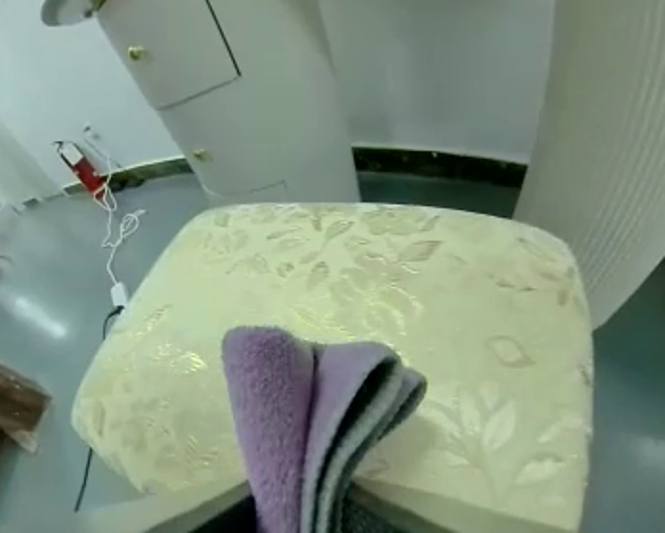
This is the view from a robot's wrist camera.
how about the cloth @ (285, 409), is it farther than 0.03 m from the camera yes
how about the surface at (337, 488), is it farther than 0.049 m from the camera yes
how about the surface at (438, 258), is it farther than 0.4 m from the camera no
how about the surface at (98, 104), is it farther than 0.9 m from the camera yes
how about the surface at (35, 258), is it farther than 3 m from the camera no
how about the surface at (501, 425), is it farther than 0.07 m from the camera yes
